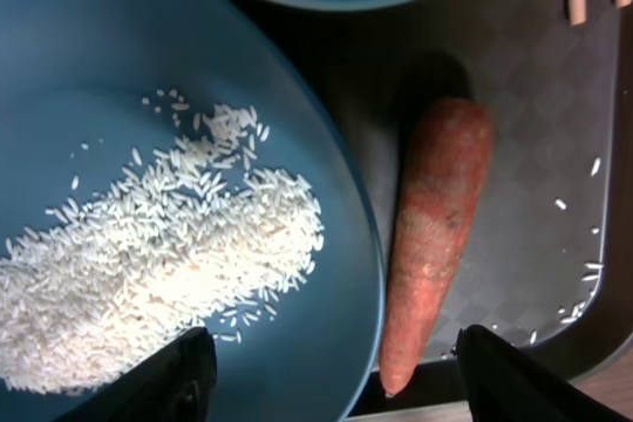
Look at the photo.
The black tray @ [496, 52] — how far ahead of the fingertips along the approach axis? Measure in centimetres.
6.4
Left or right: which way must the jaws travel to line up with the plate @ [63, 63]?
left
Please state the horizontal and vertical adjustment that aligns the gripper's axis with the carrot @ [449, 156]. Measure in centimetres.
3.5 right, then 3.7 up
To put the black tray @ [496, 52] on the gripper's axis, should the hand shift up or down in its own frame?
up
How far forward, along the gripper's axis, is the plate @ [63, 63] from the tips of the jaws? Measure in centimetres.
6.1
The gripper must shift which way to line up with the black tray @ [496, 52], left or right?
right
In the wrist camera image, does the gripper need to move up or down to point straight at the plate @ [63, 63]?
up
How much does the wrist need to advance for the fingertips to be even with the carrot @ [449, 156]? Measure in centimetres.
3.8
